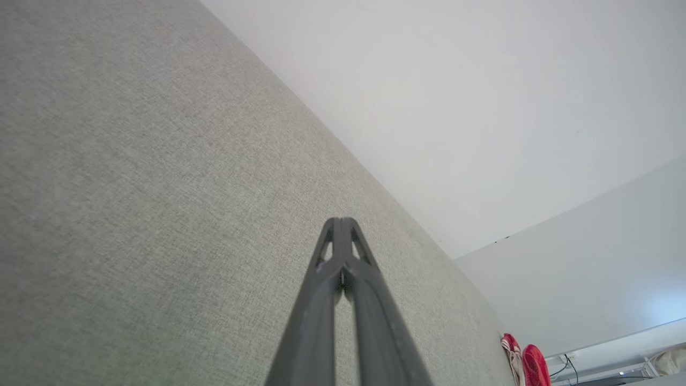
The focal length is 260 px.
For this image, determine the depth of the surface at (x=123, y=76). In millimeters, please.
~178 mm
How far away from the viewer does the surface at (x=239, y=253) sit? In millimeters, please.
~173 mm
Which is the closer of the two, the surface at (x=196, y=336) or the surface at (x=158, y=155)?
the surface at (x=196, y=336)
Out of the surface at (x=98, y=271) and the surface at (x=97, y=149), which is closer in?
the surface at (x=98, y=271)
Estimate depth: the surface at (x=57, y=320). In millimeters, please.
~102 mm
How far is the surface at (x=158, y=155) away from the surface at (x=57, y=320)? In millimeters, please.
~100 mm
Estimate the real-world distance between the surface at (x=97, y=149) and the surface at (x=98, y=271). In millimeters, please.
~68 mm
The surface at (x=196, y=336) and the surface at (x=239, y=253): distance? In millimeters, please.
~52 mm
